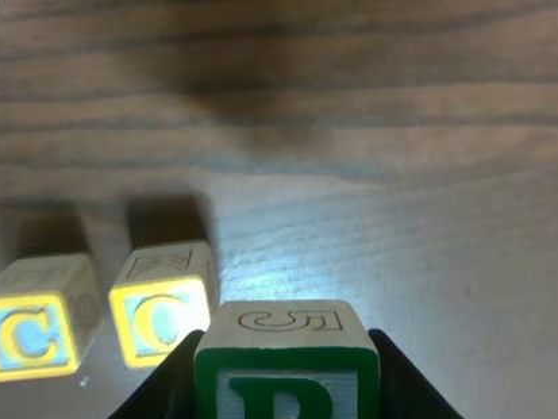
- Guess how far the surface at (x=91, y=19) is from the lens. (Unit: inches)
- 5.5 inches
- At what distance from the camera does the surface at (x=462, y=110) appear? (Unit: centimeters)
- 15.7 centimeters
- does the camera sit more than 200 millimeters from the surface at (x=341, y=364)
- No
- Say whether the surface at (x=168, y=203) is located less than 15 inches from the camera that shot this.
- Yes
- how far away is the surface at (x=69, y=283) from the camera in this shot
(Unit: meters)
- 0.143 meters
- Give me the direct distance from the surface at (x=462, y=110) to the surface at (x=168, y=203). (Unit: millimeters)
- 112 millimeters
